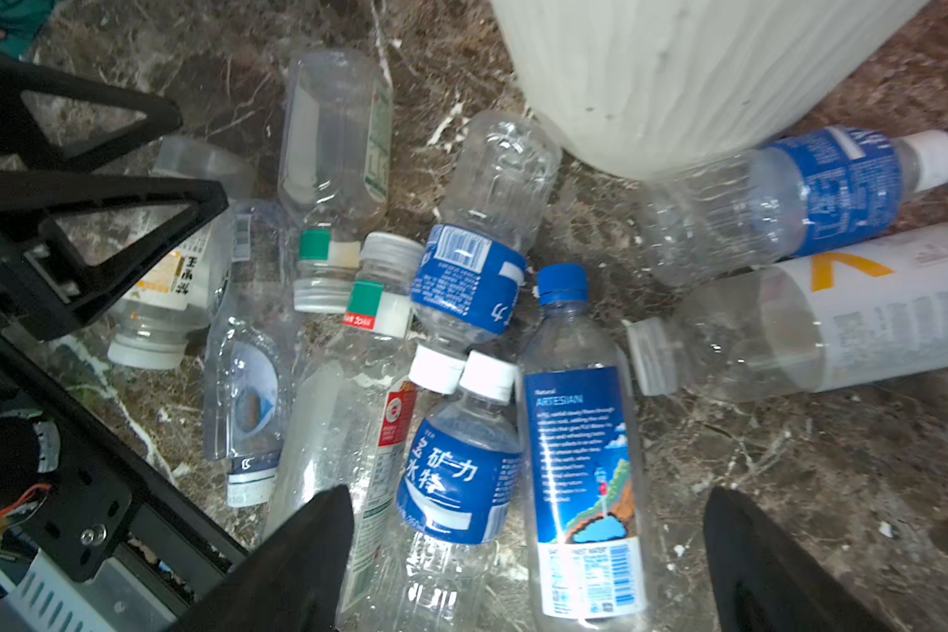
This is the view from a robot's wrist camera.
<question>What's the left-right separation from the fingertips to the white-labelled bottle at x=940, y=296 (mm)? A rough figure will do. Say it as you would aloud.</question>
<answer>right one hundred ninety-three millimetres</answer>
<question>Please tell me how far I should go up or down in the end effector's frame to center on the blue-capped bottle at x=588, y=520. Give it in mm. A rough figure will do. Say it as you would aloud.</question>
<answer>down ninety-nine millimetres</answer>
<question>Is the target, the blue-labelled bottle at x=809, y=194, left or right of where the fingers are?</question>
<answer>right</answer>
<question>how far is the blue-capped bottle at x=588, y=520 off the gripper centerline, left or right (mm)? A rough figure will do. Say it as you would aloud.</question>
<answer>right thirty-two millimetres</answer>
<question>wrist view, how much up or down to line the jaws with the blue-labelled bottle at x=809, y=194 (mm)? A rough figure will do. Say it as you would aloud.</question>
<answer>up twenty-eight millimetres</answer>
